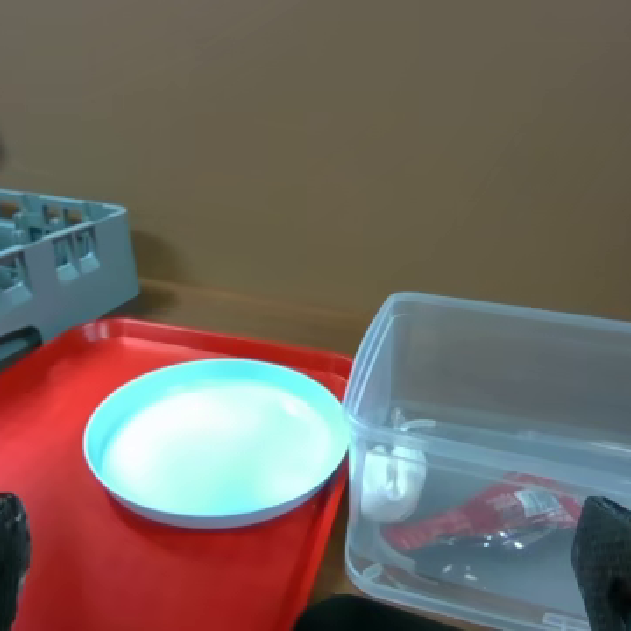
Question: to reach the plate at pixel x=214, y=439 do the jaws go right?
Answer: no

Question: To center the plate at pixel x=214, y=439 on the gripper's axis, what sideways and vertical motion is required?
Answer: 6.5 centimetres left, 18.4 centimetres down

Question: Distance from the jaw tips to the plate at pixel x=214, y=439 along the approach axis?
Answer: approximately 26.7 centimetres

